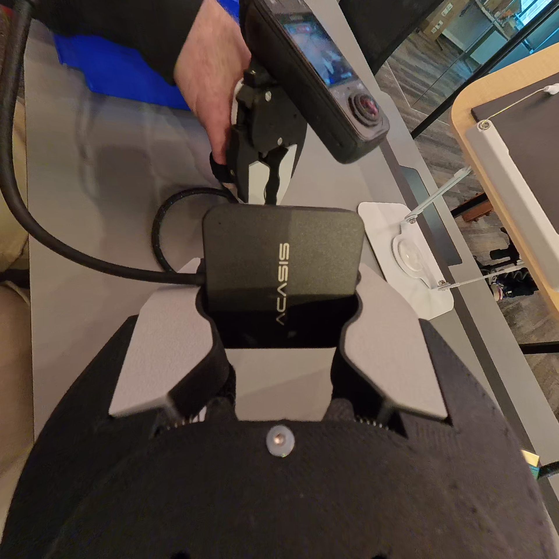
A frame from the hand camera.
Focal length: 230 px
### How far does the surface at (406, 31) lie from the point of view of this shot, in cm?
It's 86.1 centimetres away.

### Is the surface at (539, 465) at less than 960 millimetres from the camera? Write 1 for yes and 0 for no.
1

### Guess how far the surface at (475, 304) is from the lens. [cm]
48.5 centimetres or so.

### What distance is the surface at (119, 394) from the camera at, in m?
Depth: 0.061 metres.

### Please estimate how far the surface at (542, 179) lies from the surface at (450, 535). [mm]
About 377 millimetres, straight-line.

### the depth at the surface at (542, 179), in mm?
Looks like 261 millimetres.

